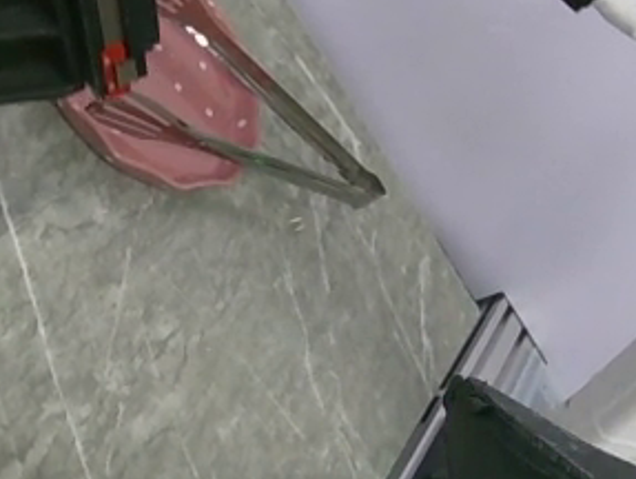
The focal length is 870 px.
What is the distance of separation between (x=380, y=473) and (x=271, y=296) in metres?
0.16

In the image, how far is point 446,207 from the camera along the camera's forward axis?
90.5 cm

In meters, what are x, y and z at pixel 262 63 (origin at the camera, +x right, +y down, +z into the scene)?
(-0.049, -0.149, 0.749)

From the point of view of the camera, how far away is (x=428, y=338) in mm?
793

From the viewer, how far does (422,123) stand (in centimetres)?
87.4

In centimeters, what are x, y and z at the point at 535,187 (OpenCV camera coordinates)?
(20.5, -4.8, 85.7)

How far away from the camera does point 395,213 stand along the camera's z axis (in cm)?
82.5

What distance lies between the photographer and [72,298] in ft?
1.68

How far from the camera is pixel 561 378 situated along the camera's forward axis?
37.00 inches

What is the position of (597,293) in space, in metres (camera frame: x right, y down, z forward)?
(0.271, 0.055, 0.879)

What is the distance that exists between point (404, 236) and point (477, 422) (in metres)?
0.69

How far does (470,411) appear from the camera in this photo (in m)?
0.14

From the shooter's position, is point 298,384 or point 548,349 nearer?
point 298,384

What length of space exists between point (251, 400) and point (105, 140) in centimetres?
20.2

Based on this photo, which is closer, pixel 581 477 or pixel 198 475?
pixel 581 477

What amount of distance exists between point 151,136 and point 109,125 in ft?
0.12

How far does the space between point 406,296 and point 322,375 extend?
0.517 feet

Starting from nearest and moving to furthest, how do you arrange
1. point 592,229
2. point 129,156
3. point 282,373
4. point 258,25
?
point 129,156 → point 282,373 → point 258,25 → point 592,229

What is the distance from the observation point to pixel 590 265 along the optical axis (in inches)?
34.20

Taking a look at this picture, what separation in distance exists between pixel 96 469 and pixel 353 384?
25.6 cm

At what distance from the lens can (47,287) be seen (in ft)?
1.65

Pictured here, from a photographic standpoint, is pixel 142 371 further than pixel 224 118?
No

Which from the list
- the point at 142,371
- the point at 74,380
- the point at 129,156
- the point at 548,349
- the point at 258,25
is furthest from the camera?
the point at 548,349
